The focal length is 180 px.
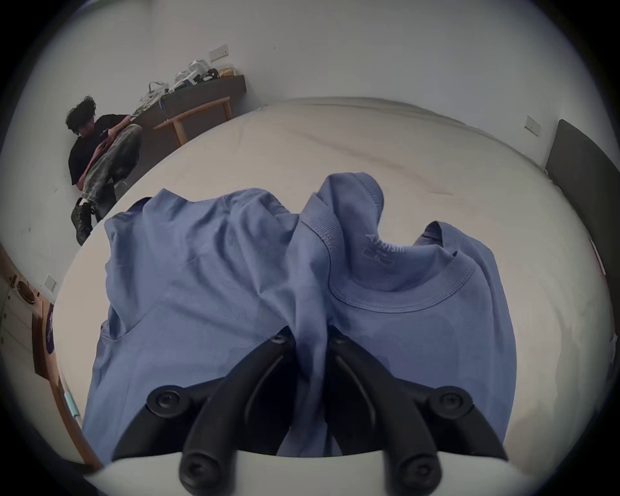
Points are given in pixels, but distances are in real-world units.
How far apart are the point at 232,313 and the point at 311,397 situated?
0.077 metres

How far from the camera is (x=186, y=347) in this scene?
103mm

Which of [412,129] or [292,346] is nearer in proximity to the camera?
[292,346]

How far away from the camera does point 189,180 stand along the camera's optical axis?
271 mm

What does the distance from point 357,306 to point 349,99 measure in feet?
3.534

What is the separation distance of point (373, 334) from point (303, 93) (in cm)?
129.4

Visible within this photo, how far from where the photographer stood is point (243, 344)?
0.107 meters

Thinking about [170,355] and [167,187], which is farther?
[167,187]

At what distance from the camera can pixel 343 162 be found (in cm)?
25.4

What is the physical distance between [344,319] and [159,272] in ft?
0.577

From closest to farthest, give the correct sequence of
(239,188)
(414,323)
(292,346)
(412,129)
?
(292,346), (414,323), (239,188), (412,129)

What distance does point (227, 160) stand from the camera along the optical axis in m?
0.301

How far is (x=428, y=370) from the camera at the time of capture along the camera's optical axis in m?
0.085

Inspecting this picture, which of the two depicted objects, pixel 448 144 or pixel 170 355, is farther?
pixel 448 144

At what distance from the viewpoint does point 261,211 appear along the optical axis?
0.161m

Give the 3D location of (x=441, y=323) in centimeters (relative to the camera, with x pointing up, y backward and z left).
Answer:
(-5.3, -10.2, -9.4)

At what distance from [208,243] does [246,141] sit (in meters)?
0.326

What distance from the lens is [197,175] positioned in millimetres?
278

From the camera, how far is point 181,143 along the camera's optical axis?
62.3 centimetres

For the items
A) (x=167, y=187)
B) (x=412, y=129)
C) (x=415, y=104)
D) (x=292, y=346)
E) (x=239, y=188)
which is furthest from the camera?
(x=415, y=104)

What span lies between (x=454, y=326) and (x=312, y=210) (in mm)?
132

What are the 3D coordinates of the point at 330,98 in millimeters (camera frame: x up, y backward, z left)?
(852, -806, -113)

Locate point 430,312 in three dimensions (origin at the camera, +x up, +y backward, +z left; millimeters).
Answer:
(-46, -109, -87)
